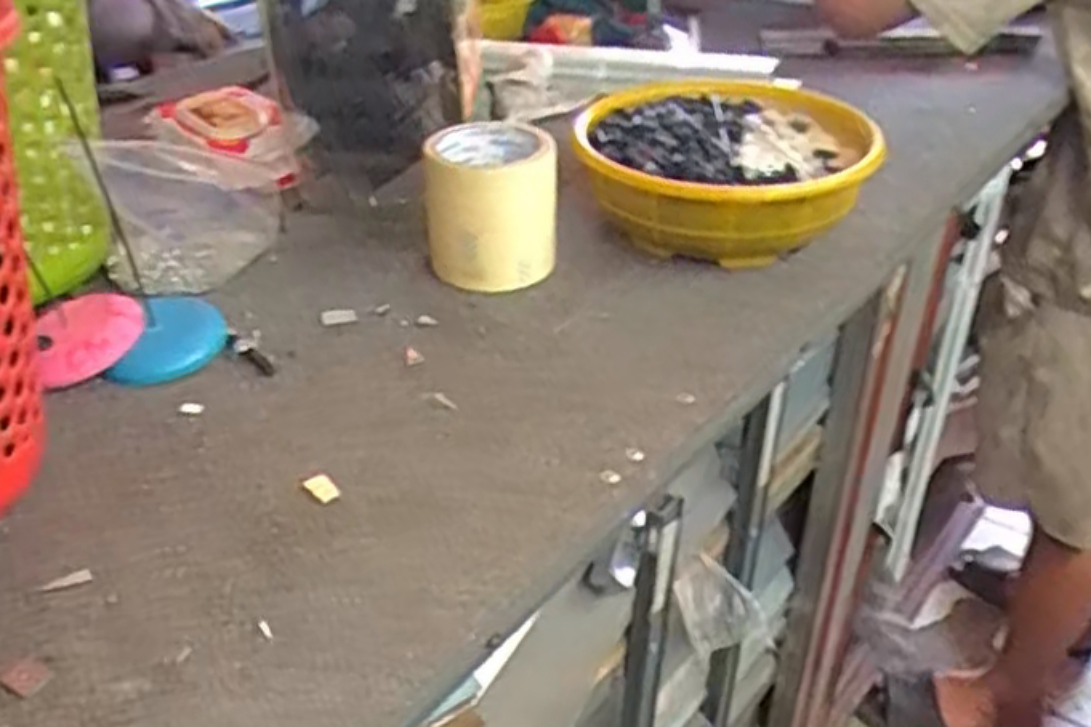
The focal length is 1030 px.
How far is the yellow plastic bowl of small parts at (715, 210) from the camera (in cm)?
79.6
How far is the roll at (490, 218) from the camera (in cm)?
74.4
